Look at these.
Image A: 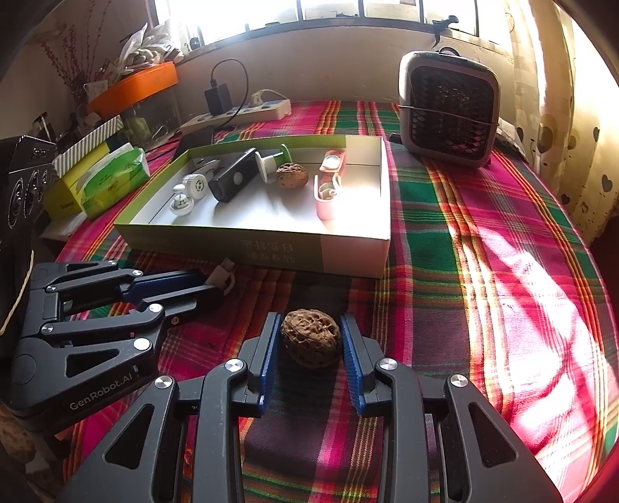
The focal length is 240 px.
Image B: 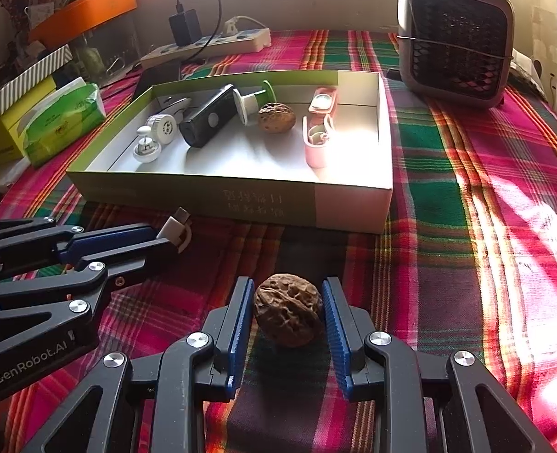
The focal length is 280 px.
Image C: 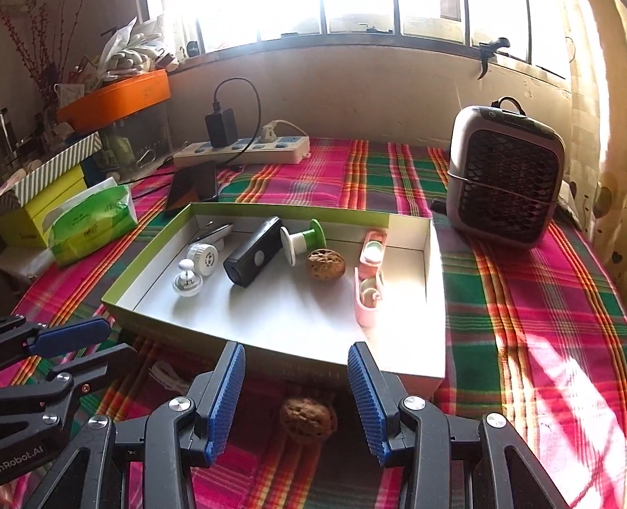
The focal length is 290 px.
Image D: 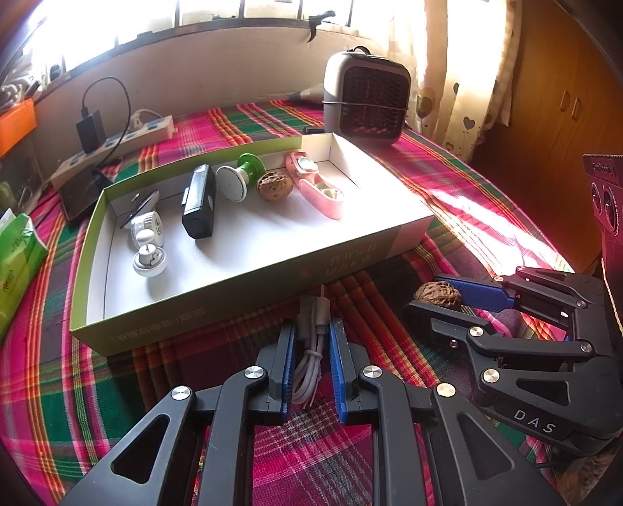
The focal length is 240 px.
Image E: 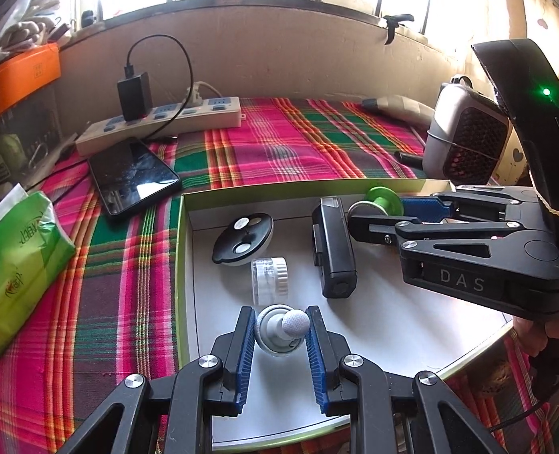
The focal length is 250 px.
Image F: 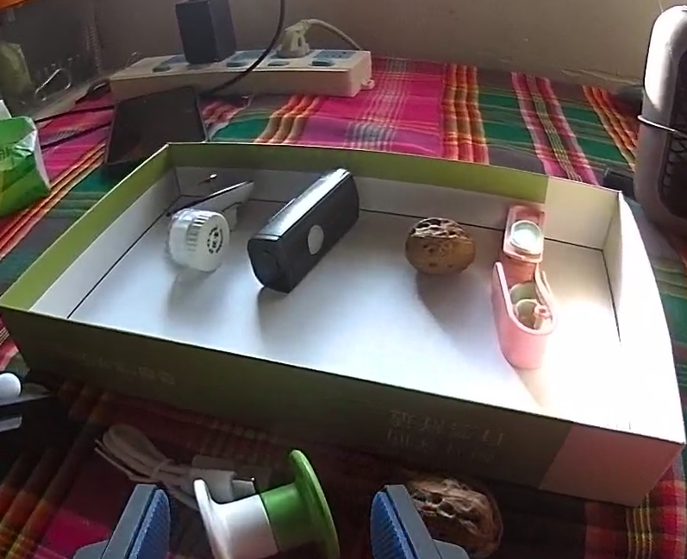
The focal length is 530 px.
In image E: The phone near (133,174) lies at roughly 213 mm from the camera.
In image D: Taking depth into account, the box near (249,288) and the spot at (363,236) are 66 mm apart.
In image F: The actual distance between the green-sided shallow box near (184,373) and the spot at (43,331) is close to 60 mm.
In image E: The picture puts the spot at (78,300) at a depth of 126 mm.
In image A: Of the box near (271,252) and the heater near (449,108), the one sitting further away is the heater.
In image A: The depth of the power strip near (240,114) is 391 mm.
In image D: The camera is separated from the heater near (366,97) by 237 mm.
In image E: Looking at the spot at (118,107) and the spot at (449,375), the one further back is the spot at (118,107).
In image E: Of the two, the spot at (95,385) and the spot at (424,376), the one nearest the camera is the spot at (424,376).
